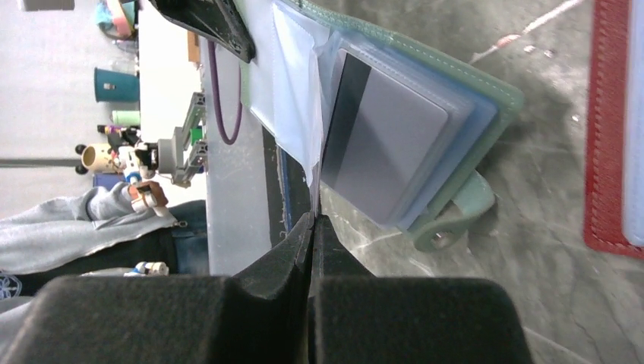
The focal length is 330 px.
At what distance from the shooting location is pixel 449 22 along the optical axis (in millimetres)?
173

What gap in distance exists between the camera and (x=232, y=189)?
568mm

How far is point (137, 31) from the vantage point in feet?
8.402

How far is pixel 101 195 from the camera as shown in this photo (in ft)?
3.434

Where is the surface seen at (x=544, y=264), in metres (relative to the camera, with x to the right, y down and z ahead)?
(0.088, 0.034, 0.134)

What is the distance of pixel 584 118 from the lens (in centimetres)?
12.1

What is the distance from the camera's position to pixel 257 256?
447mm

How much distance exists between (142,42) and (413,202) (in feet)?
9.153

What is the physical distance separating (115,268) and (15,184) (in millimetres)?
1942

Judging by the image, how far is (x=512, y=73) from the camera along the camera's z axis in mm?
144

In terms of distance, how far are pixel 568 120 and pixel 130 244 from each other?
1.123 meters

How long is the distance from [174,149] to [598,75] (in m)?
1.041

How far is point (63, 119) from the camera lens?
2327mm

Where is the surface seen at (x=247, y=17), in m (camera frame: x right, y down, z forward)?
(-0.045, -0.091, 0.183)

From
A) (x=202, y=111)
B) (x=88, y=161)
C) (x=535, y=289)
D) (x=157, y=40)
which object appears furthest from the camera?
(x=157, y=40)

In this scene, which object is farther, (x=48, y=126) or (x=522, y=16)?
(x=48, y=126)

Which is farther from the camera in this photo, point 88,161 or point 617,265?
point 88,161
